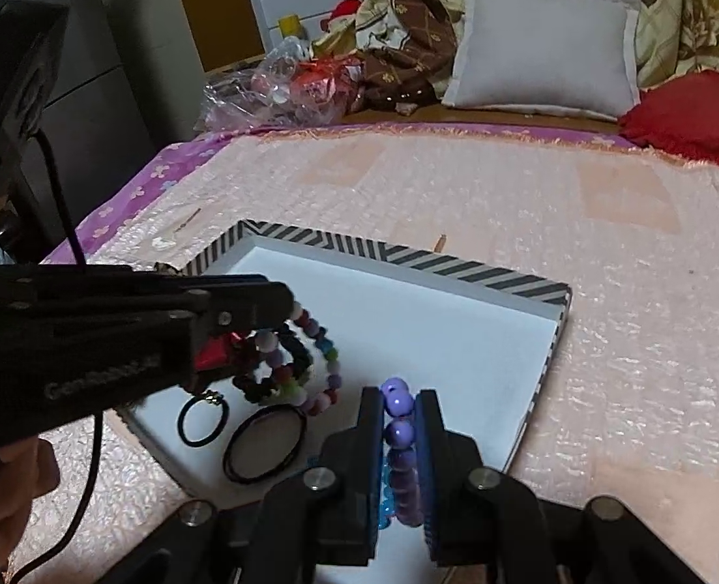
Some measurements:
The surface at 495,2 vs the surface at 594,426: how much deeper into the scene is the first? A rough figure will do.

50 cm.

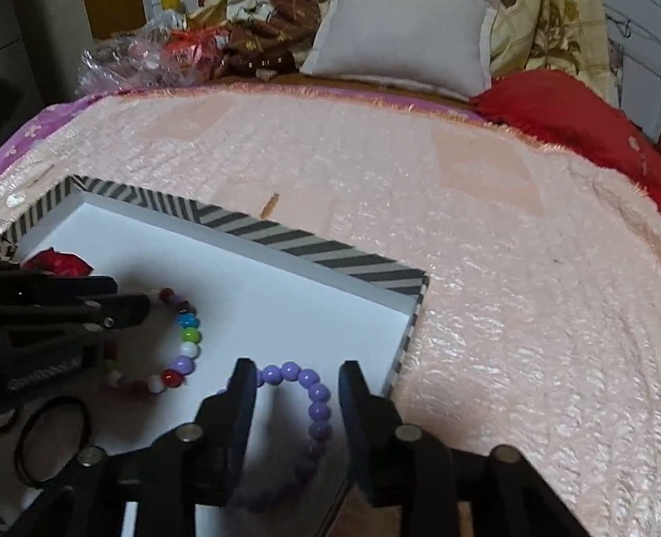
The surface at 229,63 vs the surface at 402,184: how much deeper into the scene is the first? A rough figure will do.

40 cm.

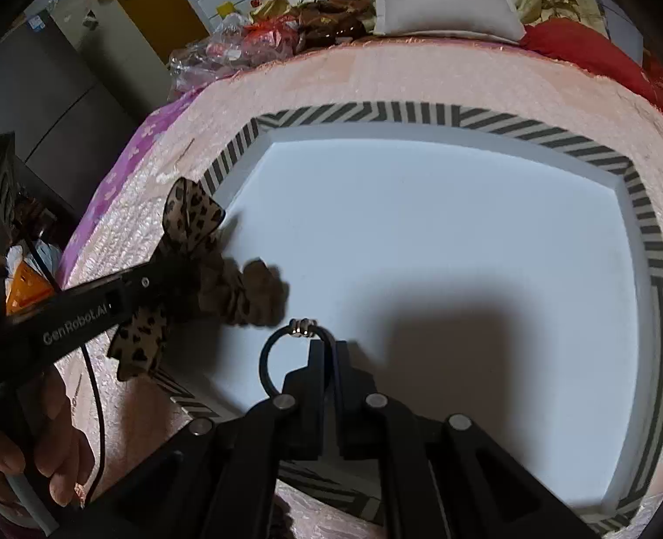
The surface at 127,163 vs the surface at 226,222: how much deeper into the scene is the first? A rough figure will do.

24 cm.

